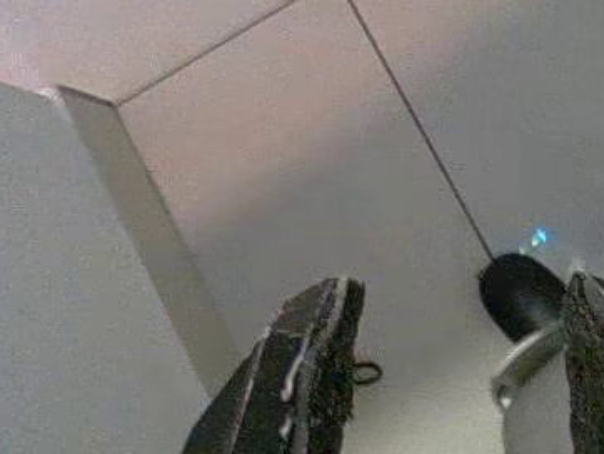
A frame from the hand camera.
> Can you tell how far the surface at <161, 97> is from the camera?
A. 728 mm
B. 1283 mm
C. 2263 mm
A
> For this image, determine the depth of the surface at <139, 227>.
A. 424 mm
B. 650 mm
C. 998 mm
B
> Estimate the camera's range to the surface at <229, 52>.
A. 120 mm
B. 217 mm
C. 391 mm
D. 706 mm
D
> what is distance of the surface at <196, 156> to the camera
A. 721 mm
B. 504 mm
A
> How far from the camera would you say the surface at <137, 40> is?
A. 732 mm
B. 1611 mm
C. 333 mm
A
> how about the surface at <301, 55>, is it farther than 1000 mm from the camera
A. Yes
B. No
B
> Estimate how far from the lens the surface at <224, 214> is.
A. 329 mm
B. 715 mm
B
